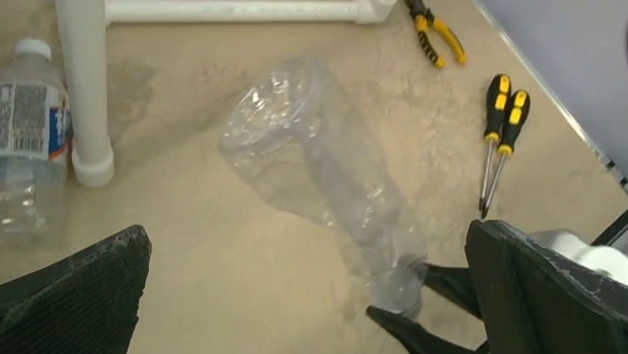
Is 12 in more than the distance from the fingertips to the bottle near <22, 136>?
nope
